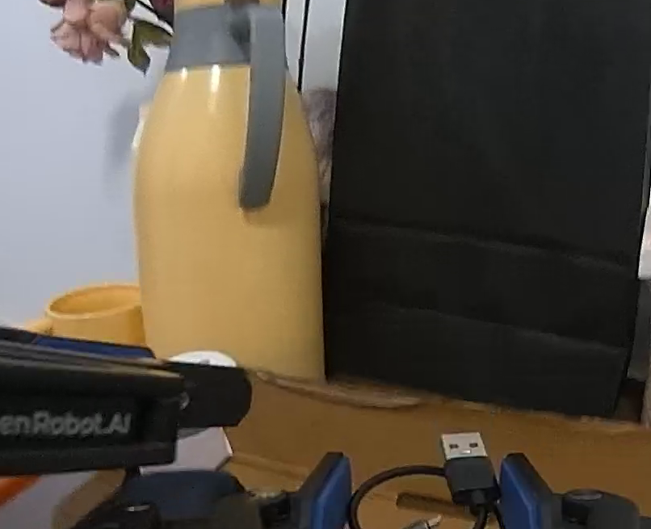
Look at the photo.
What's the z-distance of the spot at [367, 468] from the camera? I'd say 0.335 m.
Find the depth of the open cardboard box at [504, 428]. Its depth is about 0.292 m.
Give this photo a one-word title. Robotics
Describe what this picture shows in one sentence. A robot gripper is near a USB cable in front of a cardboard box, with a yellow jug, a yellow mug, pink flowers and a large black object behind.
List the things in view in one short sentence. There is a yellow jug with a grey handle, a yellow mug, pink flowers, a large black panel-like object, brown cardboard, a USB cable and black and blue robot parts.
